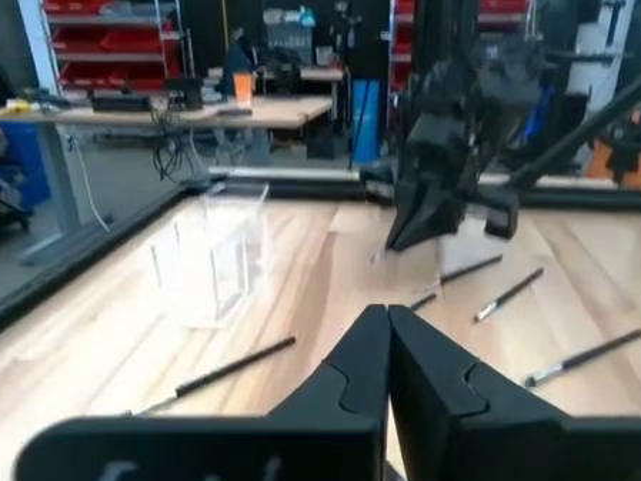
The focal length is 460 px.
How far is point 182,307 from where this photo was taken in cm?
44.0

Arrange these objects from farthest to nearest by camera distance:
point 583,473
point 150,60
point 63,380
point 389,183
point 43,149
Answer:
point 150,60
point 43,149
point 389,183
point 63,380
point 583,473

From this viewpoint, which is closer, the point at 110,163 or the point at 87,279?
the point at 87,279

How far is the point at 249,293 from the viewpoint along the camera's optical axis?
1.524 feet

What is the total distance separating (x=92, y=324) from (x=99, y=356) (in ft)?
0.172

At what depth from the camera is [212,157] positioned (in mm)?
3012

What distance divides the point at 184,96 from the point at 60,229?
1.276 metres

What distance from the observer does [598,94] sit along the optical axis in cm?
334.2

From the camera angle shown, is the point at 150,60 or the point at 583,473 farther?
the point at 150,60

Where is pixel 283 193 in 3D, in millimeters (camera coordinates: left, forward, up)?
(57, 733, 74)

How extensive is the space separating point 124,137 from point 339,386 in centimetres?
526.9

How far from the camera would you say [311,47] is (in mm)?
4358

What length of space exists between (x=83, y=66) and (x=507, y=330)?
4885 millimetres

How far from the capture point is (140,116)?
1966 millimetres

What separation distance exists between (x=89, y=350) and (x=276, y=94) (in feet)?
7.481

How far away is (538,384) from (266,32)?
4.715 metres

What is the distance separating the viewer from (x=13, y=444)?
0.296 metres

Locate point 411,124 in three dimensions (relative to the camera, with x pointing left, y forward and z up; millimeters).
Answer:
(-121, 604, 152)

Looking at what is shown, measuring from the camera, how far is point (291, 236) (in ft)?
1.967

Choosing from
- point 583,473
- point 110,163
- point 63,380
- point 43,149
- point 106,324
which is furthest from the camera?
point 110,163

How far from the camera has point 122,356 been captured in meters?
0.377

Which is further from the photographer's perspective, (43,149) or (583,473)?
(43,149)

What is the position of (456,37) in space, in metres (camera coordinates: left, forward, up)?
(-0.159, 0.532, 0.237)
